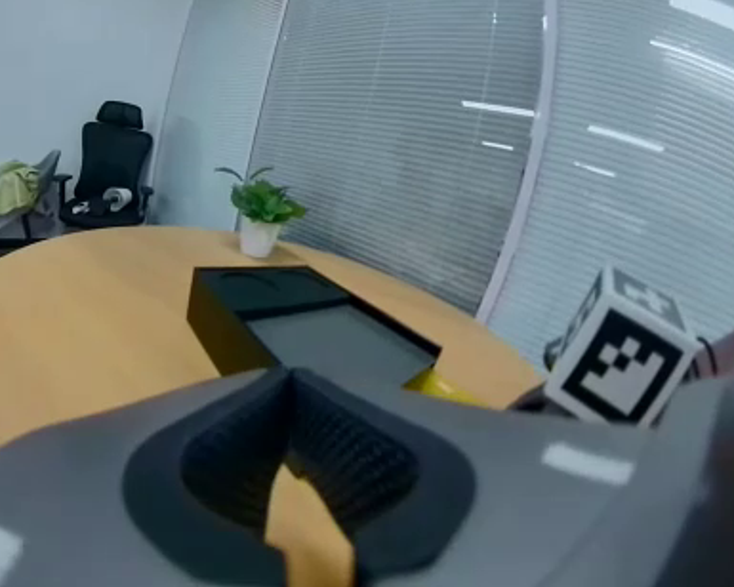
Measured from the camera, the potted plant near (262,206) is 25 in away.
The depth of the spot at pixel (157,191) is 62 in.
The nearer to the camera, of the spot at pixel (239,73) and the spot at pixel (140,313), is the spot at pixel (140,313).
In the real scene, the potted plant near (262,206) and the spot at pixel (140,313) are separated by 16 in, point to point.
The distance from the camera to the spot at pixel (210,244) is 25 in.
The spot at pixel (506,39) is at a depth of 26 in.
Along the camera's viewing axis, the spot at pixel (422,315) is 27 in out.
